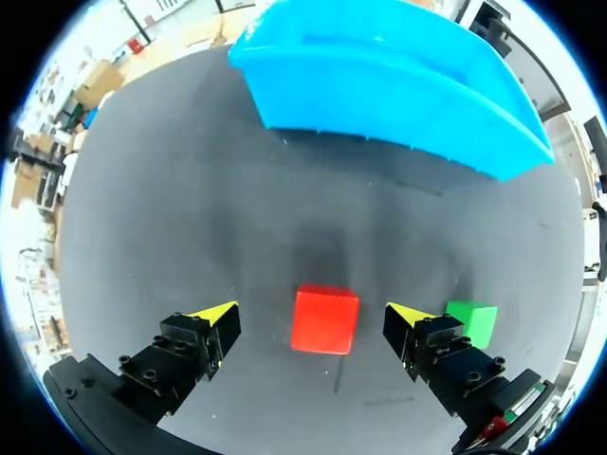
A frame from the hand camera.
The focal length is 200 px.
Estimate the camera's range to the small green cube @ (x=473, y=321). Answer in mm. Around 83 mm.
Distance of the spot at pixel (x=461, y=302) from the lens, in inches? The spot at pixel (x=461, y=302) sits about 4.2 in away.
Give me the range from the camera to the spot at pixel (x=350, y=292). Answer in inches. The camera is 4.1 in from the spot at pixel (x=350, y=292).
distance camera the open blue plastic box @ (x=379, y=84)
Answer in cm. Roughly 7.3 cm.
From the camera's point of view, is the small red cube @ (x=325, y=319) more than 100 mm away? no
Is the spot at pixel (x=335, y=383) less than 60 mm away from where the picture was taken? no
